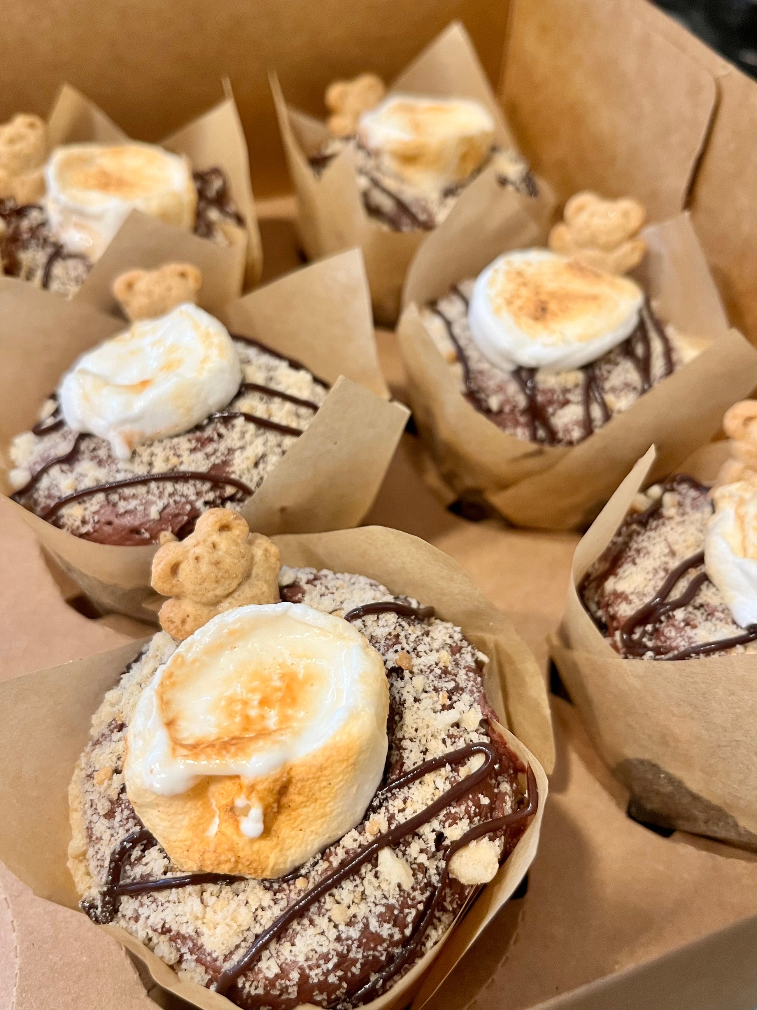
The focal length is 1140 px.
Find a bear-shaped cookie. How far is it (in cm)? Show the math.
Location: (214, 572)
Edge pixels: (158, 614), (267, 538)
Apparent span = √((267 − 158)² + (614 − 538)²) = 133 px
True span ≈ 2.4 cm
Distance from the camera = focal length × true span ÷ apparent span = 1140 × 2.4 ÷ 133 = 20.6 cm
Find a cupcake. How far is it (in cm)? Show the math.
Location: (160, 422)
Edge pixels: (21, 504), (282, 355)
Apparent span = √((282 − 21)² + (504 − 355)²) = 301 px
True span ≈ 6.5 cm
Distance from the camera = focal length × true span ÷ apparent span = 1140 × 6.5 ÷ 301 = 24.6 cm
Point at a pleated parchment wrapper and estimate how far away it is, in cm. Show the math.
Location: (343, 195)
Edge pixels: (310, 255), (495, 98)
Apparent span = √((495 − 310)² + (255 − 98)²) = 243 px
True span ≈ 6.9 cm
Distance from the camera = focal length × true span ÷ apparent span = 1140 × 6.9 ÷ 243 = 32.4 cm
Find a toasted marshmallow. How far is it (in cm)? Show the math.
Location: (260, 740)
Edge pixels: (169, 854), (350, 625)
Apparent span = √((350 − 169)² + (854 − 625)²) = 292 px
True span ≈ 5.0 cm
Distance from the camera = focal length × true span ÷ apparent span = 1140 × 5.0 ÷ 292 = 19.5 cm
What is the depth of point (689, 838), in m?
0.240
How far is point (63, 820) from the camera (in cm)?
21.8
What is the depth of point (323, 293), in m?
0.274
